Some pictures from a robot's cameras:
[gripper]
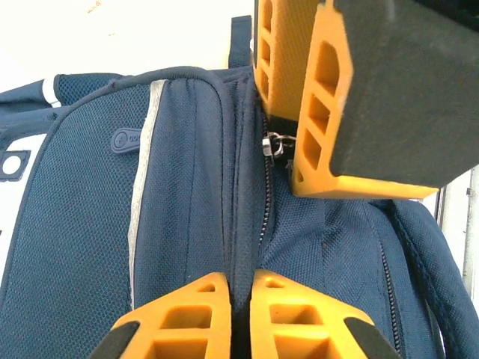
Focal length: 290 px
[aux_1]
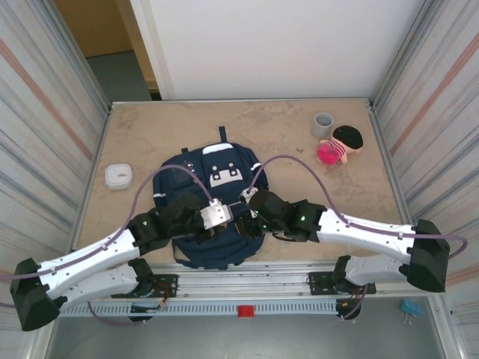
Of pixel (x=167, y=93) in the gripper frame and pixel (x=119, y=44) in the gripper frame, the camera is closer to pixel (x=167, y=93) in the gripper frame.
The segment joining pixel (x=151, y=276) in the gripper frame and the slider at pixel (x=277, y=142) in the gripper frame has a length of 2.7 inches.
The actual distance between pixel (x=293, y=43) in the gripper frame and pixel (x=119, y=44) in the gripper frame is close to 13.8 inches.
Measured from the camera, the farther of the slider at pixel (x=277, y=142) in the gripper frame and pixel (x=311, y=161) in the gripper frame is the slider at pixel (x=277, y=142) in the gripper frame.
